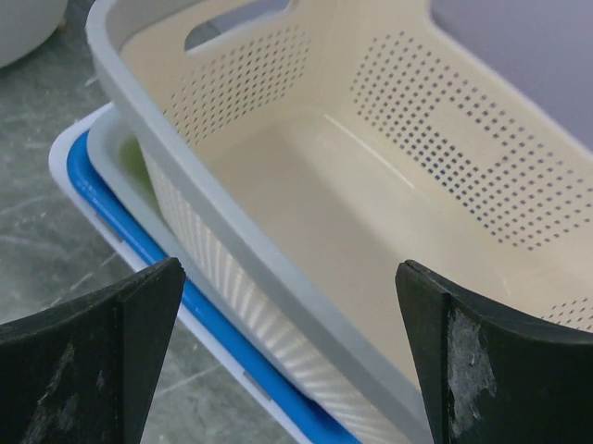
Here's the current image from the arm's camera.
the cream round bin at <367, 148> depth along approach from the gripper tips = 25.7 centimetres
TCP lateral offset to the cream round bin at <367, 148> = right: 7.8 centimetres
